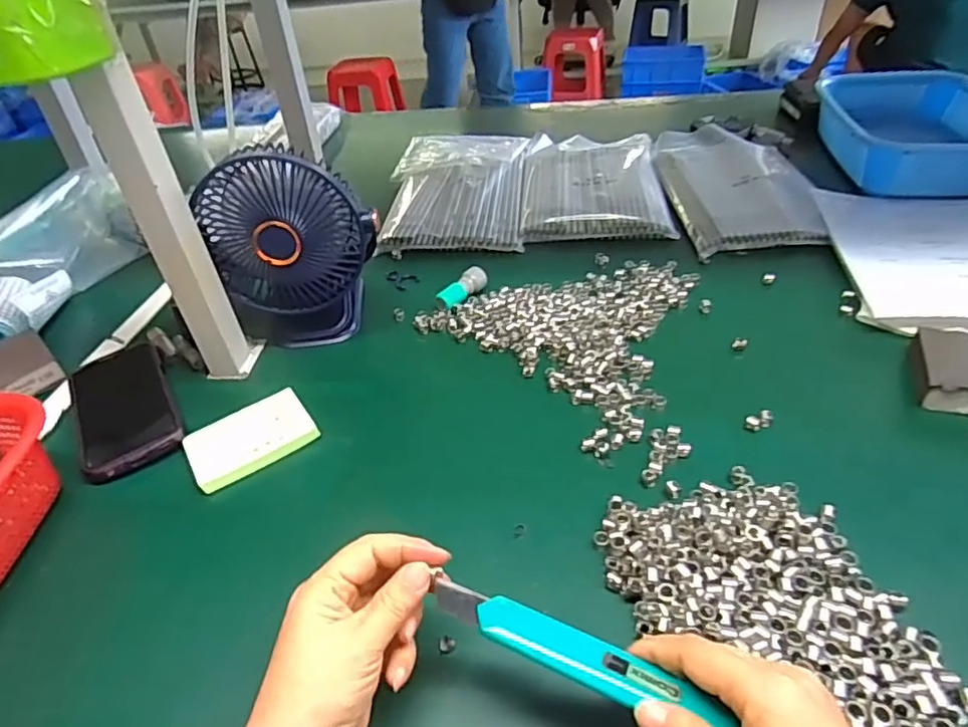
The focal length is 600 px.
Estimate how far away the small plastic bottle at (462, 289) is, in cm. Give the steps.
Endpoints: (441, 304), (485, 271)
True size ≈ 5.8 cm
Apparent size = √((485 − 441)² + (304 − 271)²) = 55 px
Distance = focal length × true size ÷ apparent size = 600 × 5.8 ÷ 55 = 63.3 cm
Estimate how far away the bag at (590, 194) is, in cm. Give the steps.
Endpoints: (520, 230), (678, 231)
True size ≈ 21.7 cm
Apparent size = √((678 − 520)² + (231 − 230)²) = 158 px
Distance = focal length × true size ÷ apparent size = 600 × 21.7 ÷ 158 = 82.4 cm
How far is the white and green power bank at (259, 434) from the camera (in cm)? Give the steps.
Endpoints: (191, 469), (307, 411)
True size ≈ 10.6 cm
Apparent size = √((307 − 191)² + (469 − 411)²) = 130 px
Distance = focal length × true size ÷ apparent size = 600 × 10.6 ÷ 130 = 48.9 cm
